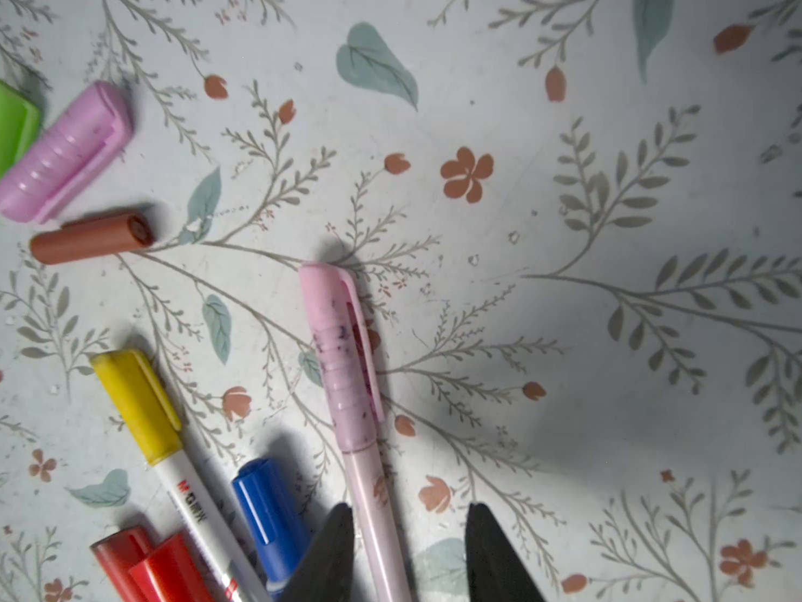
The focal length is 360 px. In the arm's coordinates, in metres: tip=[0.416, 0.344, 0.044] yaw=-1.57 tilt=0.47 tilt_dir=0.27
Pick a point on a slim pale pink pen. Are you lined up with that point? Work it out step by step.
Slim pale pink pen: at (379, 535)
Where the gripper would land: (420, 472)
Offset right in the image ≈ -0.013 m
Offset up in the image ≈ -0.016 m
Image right, in the arm's axes = (cos(yaw), sin(yaw)) = (cos(-1.57), sin(-1.57)) = (0.001, -1.000)
Image up, in the arm's axes = (-sin(yaw), cos(yaw)) = (1.000, 0.001)
Move = offset right × image right + offset up × image up = -0.013 × (0.001, -1.000) + (-0.016) × (1.000, 0.001) = (-0.016, 0.013) m
Target = tip + move = (0.416, 0.344) + (-0.016, 0.013) = (0.400, 0.357) m
Distance to move = √((-0.016)² + 0.013²) = 0.021 m
Lined up (within 0.02 m)? 0.021 ≥ 0.02, so no
